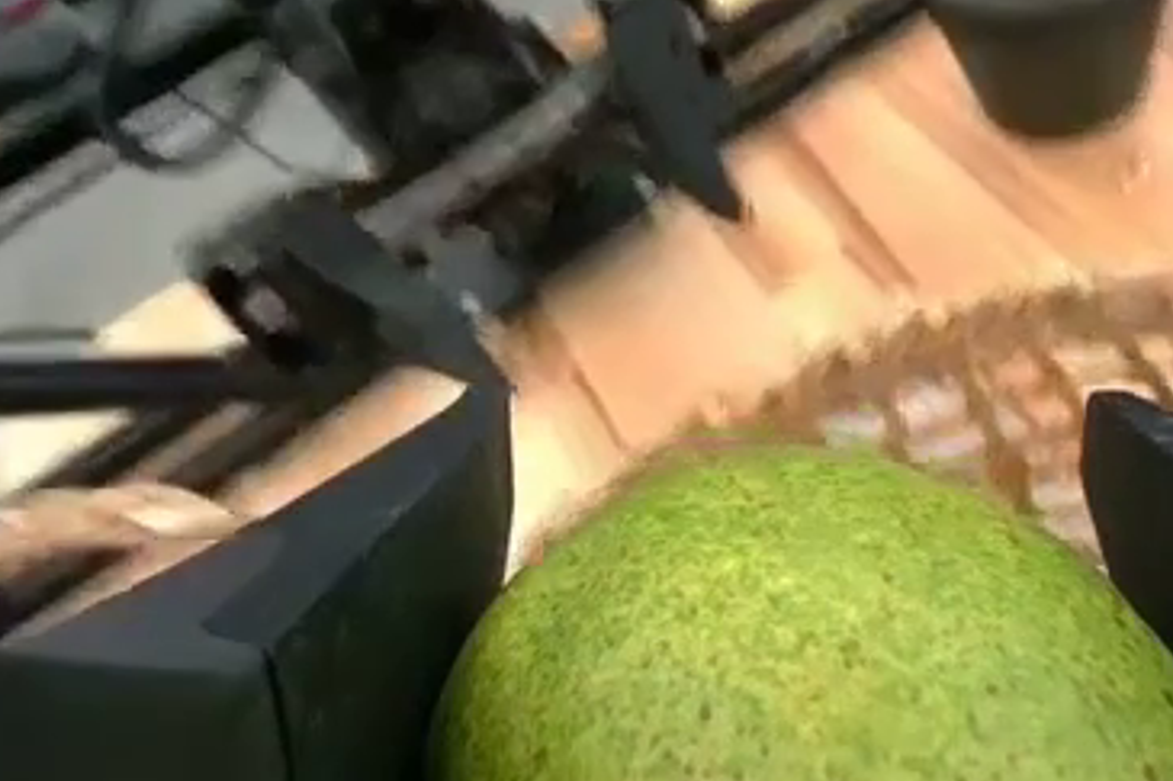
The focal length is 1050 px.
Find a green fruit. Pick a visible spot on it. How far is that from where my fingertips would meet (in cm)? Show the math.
Where the fingertips would meet: at (815, 431), depth ≈ 10.9 cm
Green fruit: at (805, 644), depth ≈ 7.7 cm
Forward = object depth − fingertip depth = 7.7 − 10.9 = -3.2 cm
Right of the fingertips ≈ -0.4 cm
Down from the fingertips ≈ 1.0 cm
Total distance = √(forward² + right² + down²) = √((-3.2)² + (-0.4)² + 1.0²) = 3.4 cm
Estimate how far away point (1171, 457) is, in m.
0.090
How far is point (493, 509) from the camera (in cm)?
9.5
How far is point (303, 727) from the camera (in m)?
0.062
